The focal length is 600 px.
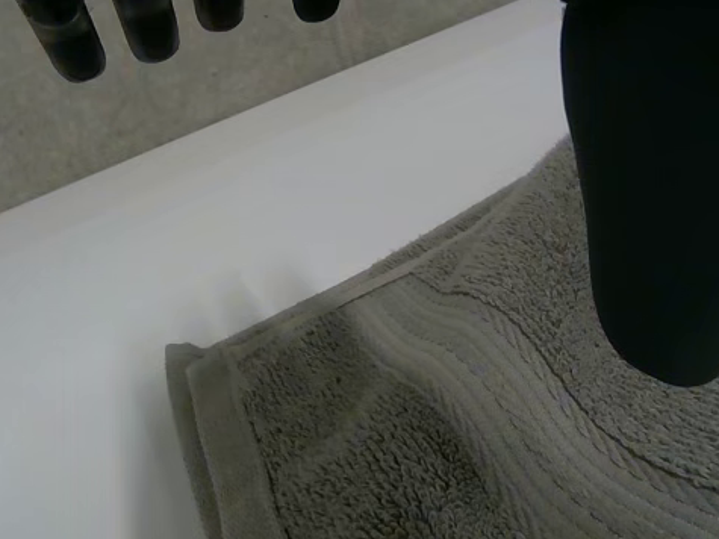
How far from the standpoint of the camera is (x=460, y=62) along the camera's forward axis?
58.2 centimetres

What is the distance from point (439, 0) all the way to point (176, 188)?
0.42m

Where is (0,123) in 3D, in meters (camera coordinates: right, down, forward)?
(-0.364, -0.148, 0.580)

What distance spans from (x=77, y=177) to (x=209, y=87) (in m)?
0.17

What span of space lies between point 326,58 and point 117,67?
233 millimetres

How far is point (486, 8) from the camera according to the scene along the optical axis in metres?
0.74

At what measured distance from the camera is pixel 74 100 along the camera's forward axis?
23.56 inches

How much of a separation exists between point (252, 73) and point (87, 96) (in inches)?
7.00

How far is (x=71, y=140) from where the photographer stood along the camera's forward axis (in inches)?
24.08

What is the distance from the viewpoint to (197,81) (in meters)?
0.64

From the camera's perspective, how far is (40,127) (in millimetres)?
596

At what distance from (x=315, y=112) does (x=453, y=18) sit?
0.891 ft

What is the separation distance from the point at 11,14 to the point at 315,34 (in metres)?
0.31

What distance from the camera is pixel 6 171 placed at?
0.60 metres

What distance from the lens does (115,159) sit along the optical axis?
63.5cm

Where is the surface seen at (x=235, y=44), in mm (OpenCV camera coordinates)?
(-137, -248, 639)

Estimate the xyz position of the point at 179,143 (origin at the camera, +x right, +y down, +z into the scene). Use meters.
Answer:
(-0.194, -0.136, 0.628)

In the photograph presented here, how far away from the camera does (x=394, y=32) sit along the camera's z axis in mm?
707
